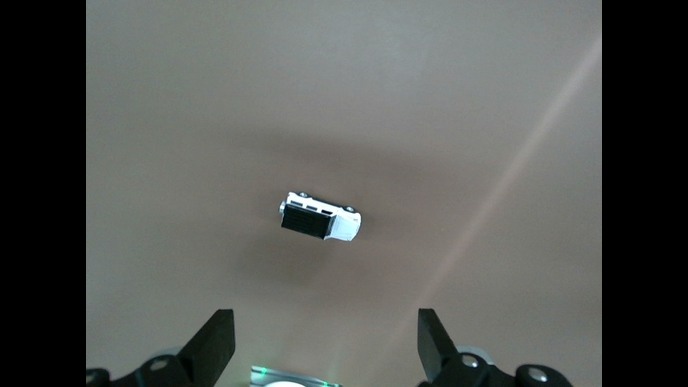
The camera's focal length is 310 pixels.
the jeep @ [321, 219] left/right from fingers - 0.029 m to the left
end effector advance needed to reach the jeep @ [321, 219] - 0.326 m
